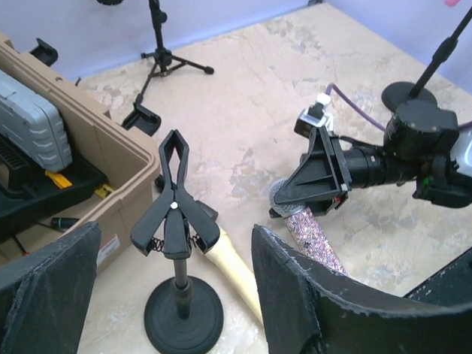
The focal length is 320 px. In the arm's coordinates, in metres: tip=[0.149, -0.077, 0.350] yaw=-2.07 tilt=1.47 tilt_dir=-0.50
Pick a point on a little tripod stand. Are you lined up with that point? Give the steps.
Little tripod stand: at (192, 319)
Going straight down, the gripper lands at: (179, 261)
Offset right in the image ≈ 0.003 m
Offset up in the image ≈ 0.030 m, ignoring height (the point only appears below the landing spot because of the viewpoint)
Image right, in the arm's axes = (cos(yaw), sin(yaw)) = (cos(-2.07), sin(-2.07)) = (-0.479, -0.878)
Image up, in the arm's axes = (-sin(yaw), cos(yaw)) = (0.878, -0.479)
Move = offset right · image right + offset up · image up = 0.003 · (-0.479, -0.878) + 0.030 · (0.878, -0.479) = (0.025, -0.017) m
Target = tip + move = (0.149, -0.077) + (0.025, -0.017) = (0.174, -0.094) m
Length of the move = √(0.025² + (-0.017)²) = 0.030 m
Lined up (within 0.02 m)? 0.030 ≥ 0.02, so no
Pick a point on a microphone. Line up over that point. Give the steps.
Microphone: at (302, 225)
Going straight down, the gripper lands at: (179, 261)
Offset right in the image ≈ 0.154 m
Offset up in the image ≈ 0.134 m
Image right, in the arm's axes = (cos(yaw), sin(yaw)) = (cos(-2.07), sin(-2.07)) = (-0.479, -0.878)
Image up, in the arm's axes = (-sin(yaw), cos(yaw)) = (0.878, -0.479)
Move = offset right · image right + offset up · image up = 0.154 · (-0.479, -0.878) + 0.134 · (0.878, -0.479) = (0.044, -0.199) m
Target = tip + move = (0.149, -0.077) + (0.044, -0.199) = (0.193, -0.276) m
Length of the move = √(0.044² + (-0.199)²) = 0.204 m
Lined up to begin with (within 0.02 m)? 0.204 ≥ 0.02, so no
